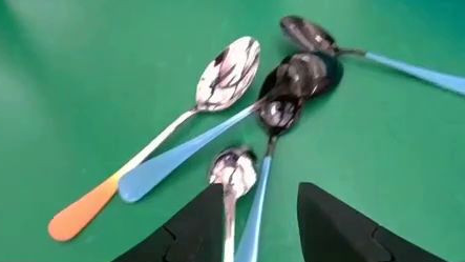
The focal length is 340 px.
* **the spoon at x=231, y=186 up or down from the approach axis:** down
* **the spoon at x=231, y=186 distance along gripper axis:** 10.3 cm
